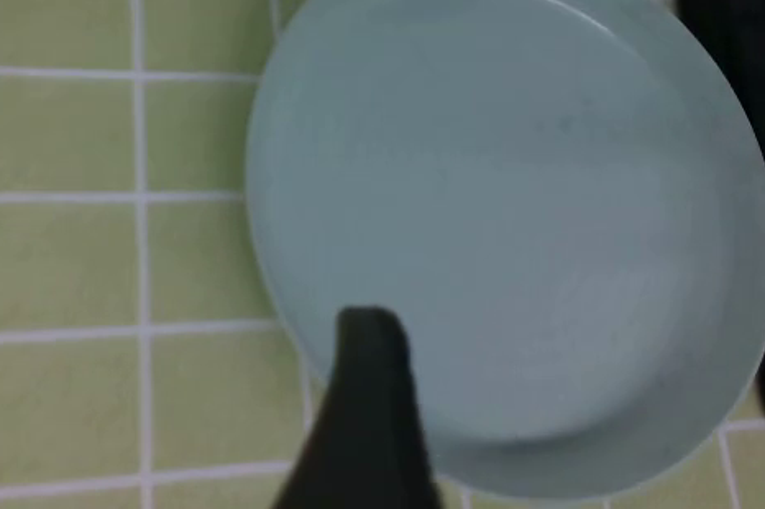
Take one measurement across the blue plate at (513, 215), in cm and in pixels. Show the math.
Actual span ~ 19.8 cm
Edges: (285, 29), (744, 392)
Span in the image = sqrt((744 - 285)**2 + (392 - 29)**2) = 585 px
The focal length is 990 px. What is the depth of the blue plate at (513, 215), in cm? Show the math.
Depth = focal length * actual span / span in the image = 990 * 19.8 / 585 = 33.5 cm
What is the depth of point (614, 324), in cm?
35.2
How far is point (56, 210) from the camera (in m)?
0.315
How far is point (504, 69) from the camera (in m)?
0.381
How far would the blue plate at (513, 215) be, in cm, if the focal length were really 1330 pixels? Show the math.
Depth = focal length * actual span / span in the image = 1330 * 19.8 / 585 = 45.0 cm
